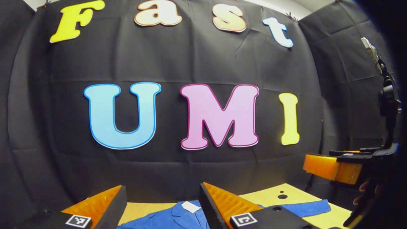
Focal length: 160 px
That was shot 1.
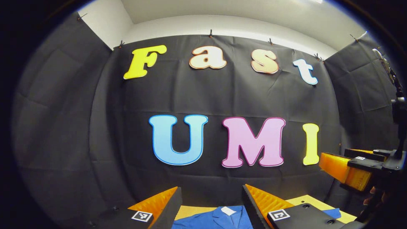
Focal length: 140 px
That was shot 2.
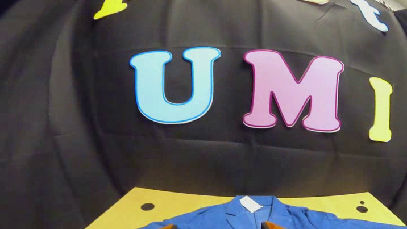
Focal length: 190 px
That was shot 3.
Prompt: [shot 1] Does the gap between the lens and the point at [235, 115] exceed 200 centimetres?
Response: no

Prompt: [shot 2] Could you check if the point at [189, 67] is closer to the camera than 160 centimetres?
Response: yes

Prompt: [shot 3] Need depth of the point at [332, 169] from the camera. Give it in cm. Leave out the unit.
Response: 53.9

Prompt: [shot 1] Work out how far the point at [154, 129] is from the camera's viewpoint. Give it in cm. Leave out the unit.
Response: 61.5

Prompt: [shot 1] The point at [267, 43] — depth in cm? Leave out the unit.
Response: 77.2

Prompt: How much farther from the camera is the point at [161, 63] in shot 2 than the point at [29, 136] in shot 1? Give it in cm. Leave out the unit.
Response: 37.4

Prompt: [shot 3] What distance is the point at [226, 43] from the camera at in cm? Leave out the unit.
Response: 56.4

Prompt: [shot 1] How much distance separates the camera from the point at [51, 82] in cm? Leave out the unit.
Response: 46.5

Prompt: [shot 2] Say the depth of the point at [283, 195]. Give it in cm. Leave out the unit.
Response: 57.2

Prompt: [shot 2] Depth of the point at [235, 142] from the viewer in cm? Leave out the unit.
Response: 65.9

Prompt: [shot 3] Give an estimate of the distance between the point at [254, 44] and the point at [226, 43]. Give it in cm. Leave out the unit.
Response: 9.4

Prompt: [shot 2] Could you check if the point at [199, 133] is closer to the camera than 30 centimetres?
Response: no

